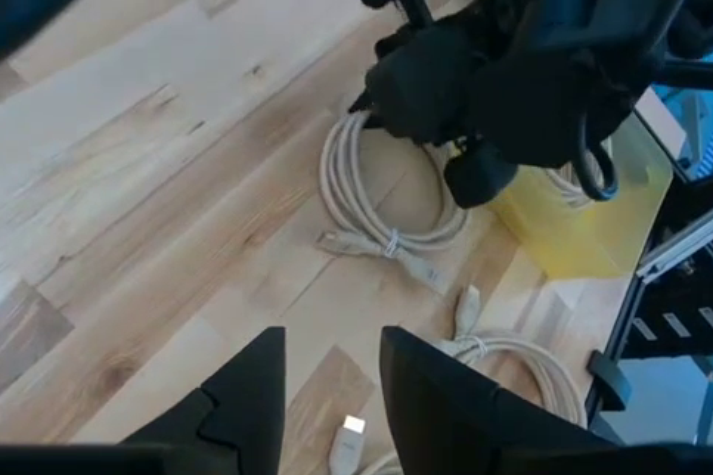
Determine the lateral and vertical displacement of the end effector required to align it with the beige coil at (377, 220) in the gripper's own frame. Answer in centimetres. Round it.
6 centimetres to the right, 4 centimetres down

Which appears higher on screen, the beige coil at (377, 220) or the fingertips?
the beige coil at (377, 220)

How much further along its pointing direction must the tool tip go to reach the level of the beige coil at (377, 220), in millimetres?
286 millimetres

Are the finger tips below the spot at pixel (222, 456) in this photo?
no

